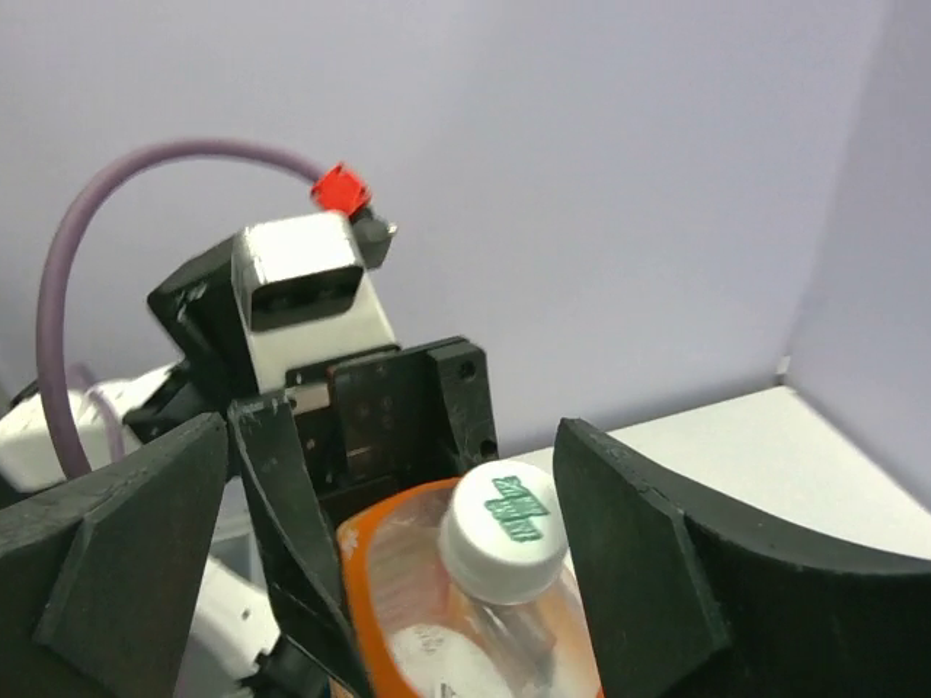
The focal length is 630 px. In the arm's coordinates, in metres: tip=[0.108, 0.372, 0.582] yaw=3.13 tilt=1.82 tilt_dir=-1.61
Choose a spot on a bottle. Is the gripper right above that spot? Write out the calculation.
Bottle: pixel (467, 617)
Where the gripper would land: (410, 560)
Error right in the image ≈ 0.015 m
Error up in the image ≈ -0.017 m
Image right, in the arm's axes = (cos(yaw), sin(yaw)) = (cos(3.13), sin(3.13)) = (-1.000, 0.012)
Image up, in the arm's axes = (-sin(yaw), cos(yaw)) = (-0.012, -1.000)
Move = error right · image right + error up · image up = 0.015 · (-1.000, 0.012) + (-0.017) · (-0.012, -1.000) = (-0.015, 0.017) m
Target = tip + move = (0.108, 0.372) + (-0.015, 0.017) = (0.093, 0.389) m
Distance to move = √((-0.015)² + 0.017²) = 0.023 m
Lined up (within 0.02 m)? 0.023 ≥ 0.02, so no
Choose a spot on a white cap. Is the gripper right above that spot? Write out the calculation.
White cap: pixel (502, 527)
Where the gripper would land: (410, 560)
Error right in the image ≈ 0.024 m
Error up in the image ≈ -0.018 m (measured parallel to the ground, though from here the point appears above the landing spot)
Image right, in the arm's axes = (cos(yaw), sin(yaw)) = (cos(3.13), sin(3.13)) = (-1.000, 0.012)
Image up, in the arm's axes = (-sin(yaw), cos(yaw)) = (-0.012, -1.000)
Move = error right · image right + error up · image up = 0.024 · (-1.000, 0.012) + (-0.018) · (-0.012, -1.000) = (-0.024, 0.018) m
Target = tip + move = (0.108, 0.372) + (-0.024, 0.018) = (0.084, 0.390) m
Distance to move = √((-0.024)² + 0.018²) = 0.030 m
Lined up (within 0.02 m)? 0.030 ≥ 0.02, so no
